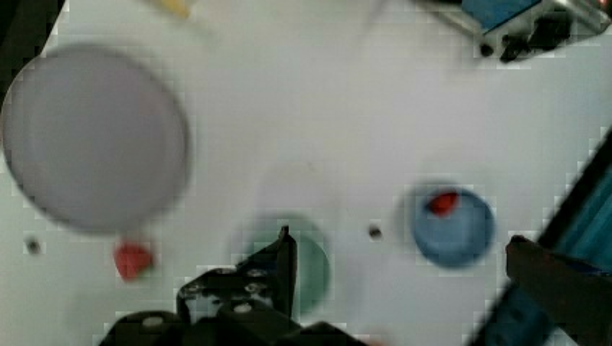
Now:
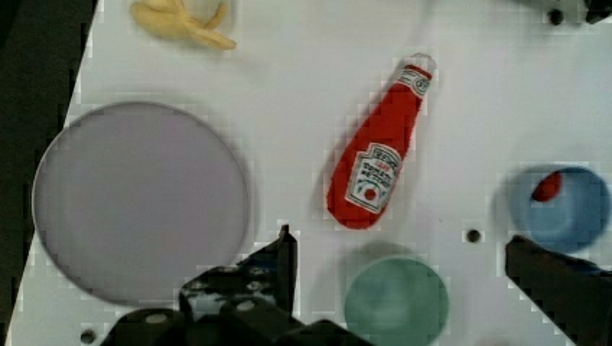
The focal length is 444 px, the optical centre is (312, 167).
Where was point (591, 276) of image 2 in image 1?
on the gripper
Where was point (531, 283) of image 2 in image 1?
on the gripper
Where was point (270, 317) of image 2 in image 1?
on the gripper
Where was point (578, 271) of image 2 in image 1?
on the gripper
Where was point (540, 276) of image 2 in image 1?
on the gripper
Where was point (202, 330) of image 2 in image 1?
on the gripper
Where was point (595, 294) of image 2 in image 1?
on the gripper
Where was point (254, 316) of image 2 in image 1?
on the gripper
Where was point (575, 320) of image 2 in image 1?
on the gripper
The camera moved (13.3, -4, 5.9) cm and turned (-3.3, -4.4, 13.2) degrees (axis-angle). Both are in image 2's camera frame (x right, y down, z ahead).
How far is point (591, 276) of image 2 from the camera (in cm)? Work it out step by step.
In image 1: it moves with the camera, so can't triangulate
Depth ≈ 12.2 cm
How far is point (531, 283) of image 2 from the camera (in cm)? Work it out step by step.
In image 1: it moves with the camera, so can't triangulate
Depth ≈ 14.8 cm
